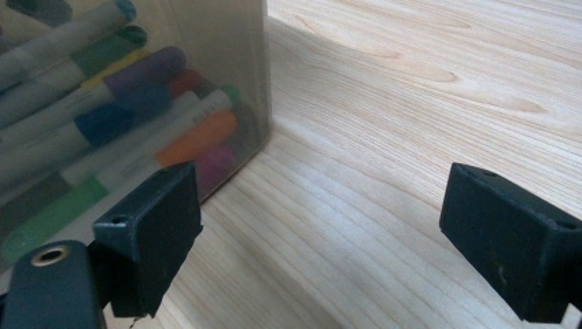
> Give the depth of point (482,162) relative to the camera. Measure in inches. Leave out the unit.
6.1
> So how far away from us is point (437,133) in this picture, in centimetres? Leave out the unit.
16.9
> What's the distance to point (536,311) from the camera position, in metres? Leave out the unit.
0.065
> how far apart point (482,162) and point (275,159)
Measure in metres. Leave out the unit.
0.110
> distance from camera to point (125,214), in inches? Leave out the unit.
2.5
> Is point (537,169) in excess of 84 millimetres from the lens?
yep
